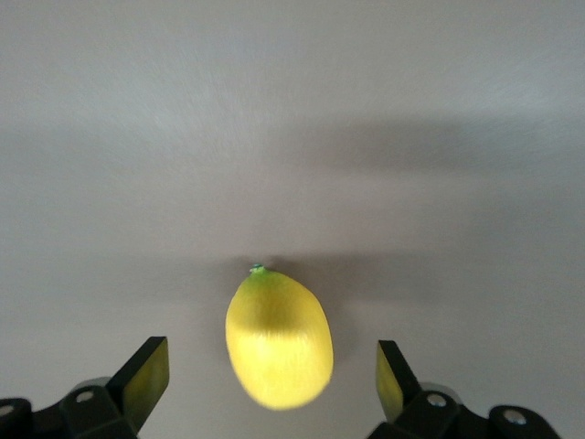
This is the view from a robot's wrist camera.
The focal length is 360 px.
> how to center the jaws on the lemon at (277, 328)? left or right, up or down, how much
0.0 in to the right / 0.3 in up
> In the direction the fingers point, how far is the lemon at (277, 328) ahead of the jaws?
About 0.7 in
